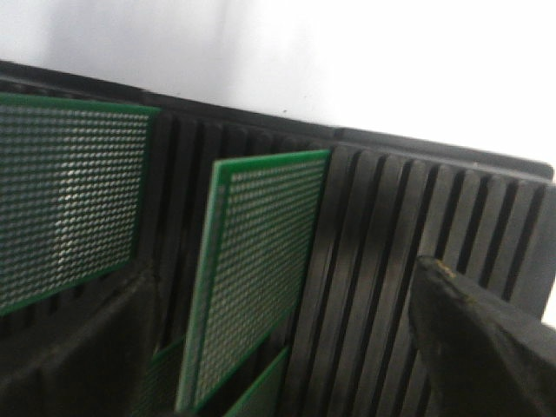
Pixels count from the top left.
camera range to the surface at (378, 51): 185 millimeters.
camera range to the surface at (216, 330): 103 millimeters.
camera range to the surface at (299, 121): 187 millimeters.
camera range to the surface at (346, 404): 169 millimeters.
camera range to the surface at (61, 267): 135 millimeters.
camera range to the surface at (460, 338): 88 millimeters.
